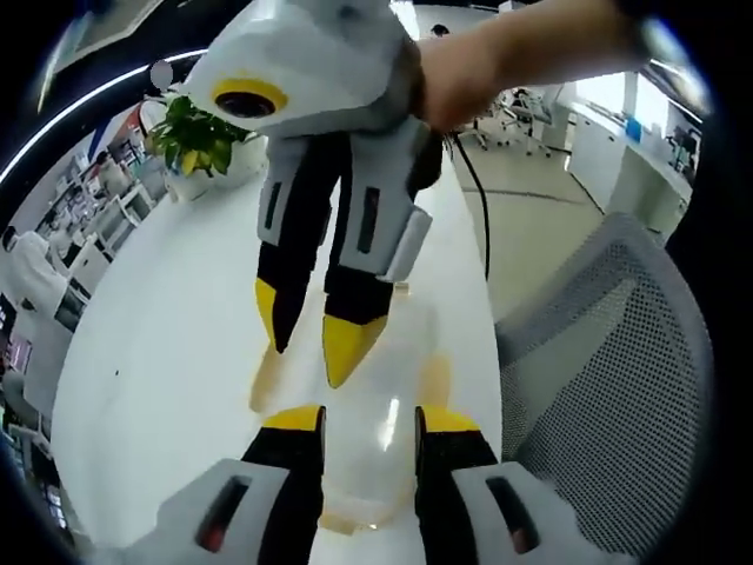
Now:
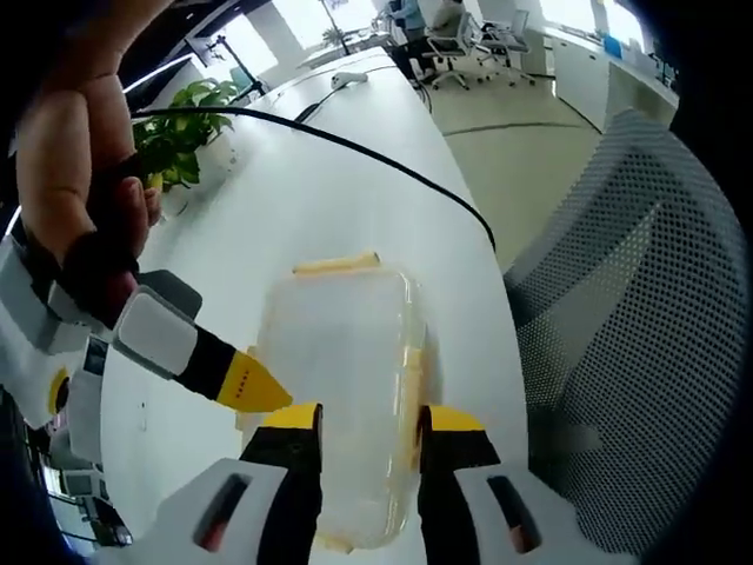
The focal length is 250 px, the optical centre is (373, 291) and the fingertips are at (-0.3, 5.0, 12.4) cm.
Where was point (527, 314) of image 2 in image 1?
[510, 357]
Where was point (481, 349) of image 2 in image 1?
[470, 378]
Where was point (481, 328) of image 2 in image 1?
[472, 361]
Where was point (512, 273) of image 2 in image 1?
[502, 323]
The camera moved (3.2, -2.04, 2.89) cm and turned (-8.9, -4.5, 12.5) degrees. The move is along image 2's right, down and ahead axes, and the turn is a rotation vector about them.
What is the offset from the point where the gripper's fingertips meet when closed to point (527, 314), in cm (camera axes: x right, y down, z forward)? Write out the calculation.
Match in image 1: (510, 357)
Lens distortion: too large to triangulate
Estimated depth ≈ 18.9 cm
Right of the camera ≈ 13.6 cm
Down from the camera ≈ 2.0 cm
Offset = (right, down, depth) − fingertips = (13.6, 2.0, 18.9) − (-0.3, 5.0, 12.4) = (13.9, -3.0, 6.5) cm
Between the fingers? no
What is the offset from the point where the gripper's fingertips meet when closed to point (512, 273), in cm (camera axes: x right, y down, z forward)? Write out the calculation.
Match in image 1: (502, 323)
Lens distortion: too large to triangulate
Estimated depth ≈ 19.1 cm
Right of the camera ≈ 12.0 cm
Down from the camera ≈ -1.6 cm
Offset = (right, down, depth) − fingertips = (12.0, -1.6, 19.1) − (-0.3, 5.0, 12.4) = (12.3, -6.6, 6.7) cm
Between the fingers? no
